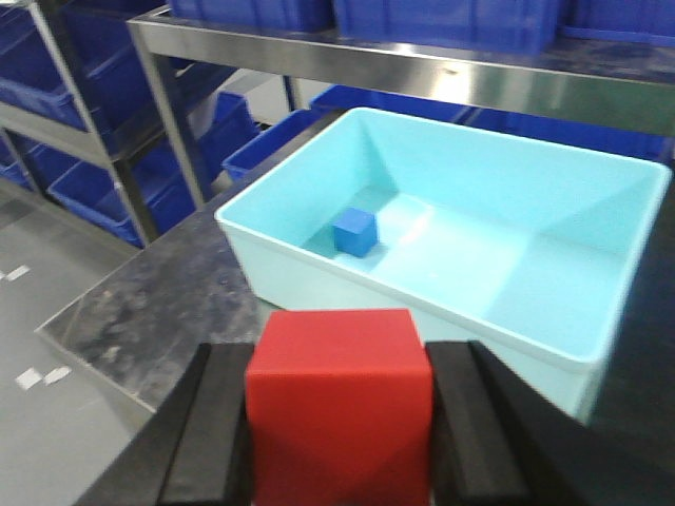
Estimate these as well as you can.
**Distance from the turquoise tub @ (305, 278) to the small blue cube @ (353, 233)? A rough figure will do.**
10 cm.

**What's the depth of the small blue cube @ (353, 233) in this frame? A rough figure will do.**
52 cm.

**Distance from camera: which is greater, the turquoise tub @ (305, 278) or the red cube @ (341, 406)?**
The turquoise tub.

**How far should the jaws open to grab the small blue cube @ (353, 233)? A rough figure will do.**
5 cm.

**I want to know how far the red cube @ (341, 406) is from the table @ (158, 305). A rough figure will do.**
47 cm.

